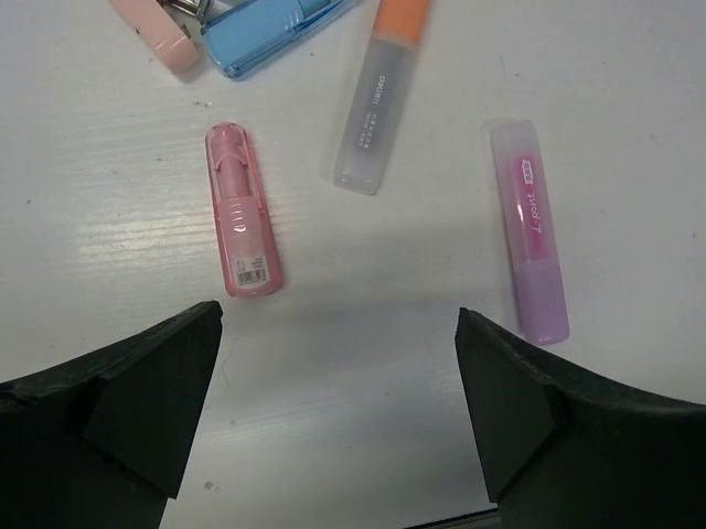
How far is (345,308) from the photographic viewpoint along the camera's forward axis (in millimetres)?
226

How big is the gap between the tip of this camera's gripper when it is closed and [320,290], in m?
0.076

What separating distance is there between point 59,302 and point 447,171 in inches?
8.10

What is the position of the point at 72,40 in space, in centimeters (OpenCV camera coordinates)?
(-13.4, -10.9, 20.4)

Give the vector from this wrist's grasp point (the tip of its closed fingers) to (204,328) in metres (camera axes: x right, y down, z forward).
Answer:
(-0.041, 0.002, -0.013)

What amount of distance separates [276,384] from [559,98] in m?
0.216

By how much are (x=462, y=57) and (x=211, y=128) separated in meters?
0.135

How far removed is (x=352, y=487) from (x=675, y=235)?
0.232 m

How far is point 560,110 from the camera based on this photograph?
0.236m

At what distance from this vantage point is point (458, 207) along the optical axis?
231 millimetres

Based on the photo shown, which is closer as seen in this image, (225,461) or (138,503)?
(138,503)

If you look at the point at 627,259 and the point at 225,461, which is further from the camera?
the point at 627,259

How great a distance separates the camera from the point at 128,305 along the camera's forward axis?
213 mm

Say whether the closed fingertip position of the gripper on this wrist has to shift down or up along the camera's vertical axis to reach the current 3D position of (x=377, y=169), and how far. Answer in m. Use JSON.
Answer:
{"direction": "up", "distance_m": 0.067}

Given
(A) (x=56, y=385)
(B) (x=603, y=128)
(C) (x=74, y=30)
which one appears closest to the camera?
(A) (x=56, y=385)

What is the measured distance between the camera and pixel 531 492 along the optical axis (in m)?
0.086

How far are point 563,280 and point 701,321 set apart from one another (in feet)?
0.299

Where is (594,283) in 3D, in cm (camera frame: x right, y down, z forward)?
(13.6, 0.9, 24.3)

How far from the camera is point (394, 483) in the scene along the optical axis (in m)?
0.234

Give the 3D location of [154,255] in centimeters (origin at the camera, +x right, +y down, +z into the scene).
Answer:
(-9.8, -0.7, 21.3)

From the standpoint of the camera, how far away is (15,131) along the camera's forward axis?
0.665ft

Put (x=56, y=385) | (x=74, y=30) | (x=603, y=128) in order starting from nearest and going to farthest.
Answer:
(x=56, y=385) → (x=74, y=30) → (x=603, y=128)

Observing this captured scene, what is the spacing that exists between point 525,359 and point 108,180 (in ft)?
0.668

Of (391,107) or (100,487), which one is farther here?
(391,107)

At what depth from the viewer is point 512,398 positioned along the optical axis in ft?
0.316

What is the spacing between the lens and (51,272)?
208 millimetres

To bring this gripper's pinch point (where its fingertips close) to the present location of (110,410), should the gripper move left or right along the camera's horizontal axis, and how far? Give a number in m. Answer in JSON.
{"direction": "left", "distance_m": 0.041}
